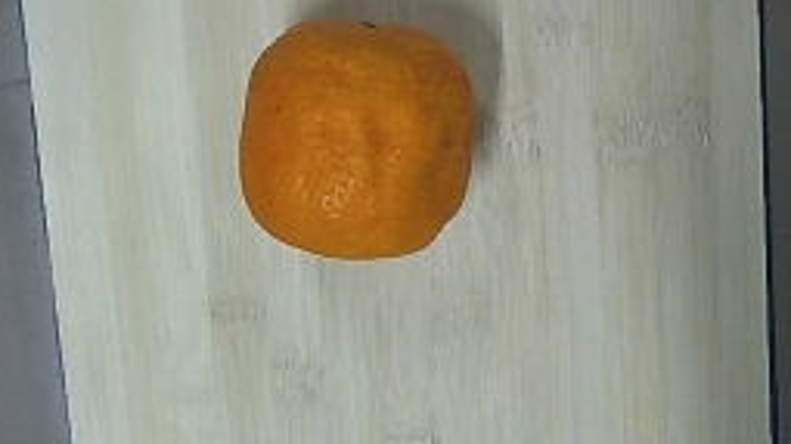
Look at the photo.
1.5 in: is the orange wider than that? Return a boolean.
true
